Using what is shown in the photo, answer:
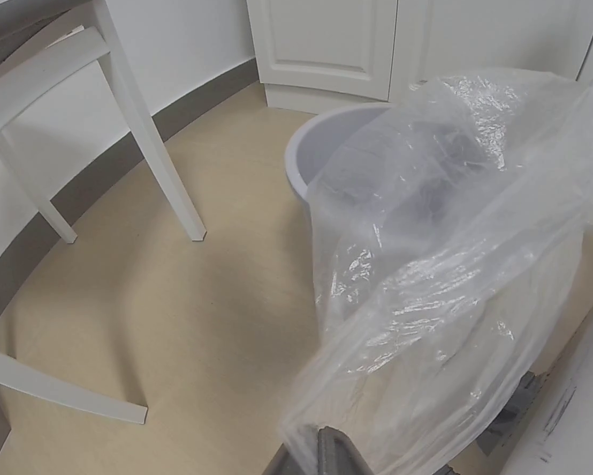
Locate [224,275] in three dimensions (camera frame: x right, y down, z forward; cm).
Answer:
(-12.4, 6.2, 46.8)

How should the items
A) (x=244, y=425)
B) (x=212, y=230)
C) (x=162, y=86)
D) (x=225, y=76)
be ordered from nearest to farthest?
(x=244, y=425) → (x=212, y=230) → (x=162, y=86) → (x=225, y=76)

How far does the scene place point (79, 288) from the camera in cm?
48.6

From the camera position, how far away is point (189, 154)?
2.455 feet

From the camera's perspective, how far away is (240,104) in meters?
0.94

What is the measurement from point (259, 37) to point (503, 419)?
95.6cm

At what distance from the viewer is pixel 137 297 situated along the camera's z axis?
456 mm

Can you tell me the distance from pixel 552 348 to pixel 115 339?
727 mm

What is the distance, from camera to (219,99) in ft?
3.12

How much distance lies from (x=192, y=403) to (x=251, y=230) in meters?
0.32

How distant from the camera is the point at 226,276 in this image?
1.525ft

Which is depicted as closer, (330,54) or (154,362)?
(154,362)

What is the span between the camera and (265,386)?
0.34 metres

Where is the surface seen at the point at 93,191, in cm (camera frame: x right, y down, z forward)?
(-53.8, -13.9, 65.7)

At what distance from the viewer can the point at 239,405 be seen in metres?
0.32

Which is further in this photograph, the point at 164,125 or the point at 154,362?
the point at 164,125

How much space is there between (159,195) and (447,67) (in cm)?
72.2

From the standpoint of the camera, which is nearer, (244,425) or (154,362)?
(244,425)

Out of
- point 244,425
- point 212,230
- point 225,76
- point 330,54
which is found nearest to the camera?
point 244,425

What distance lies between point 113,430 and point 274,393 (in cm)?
25.6

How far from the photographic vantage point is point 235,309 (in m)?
0.42

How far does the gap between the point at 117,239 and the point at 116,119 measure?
0.35 meters

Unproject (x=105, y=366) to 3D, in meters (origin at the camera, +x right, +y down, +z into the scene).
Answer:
(-0.318, 0.197, 0.372)
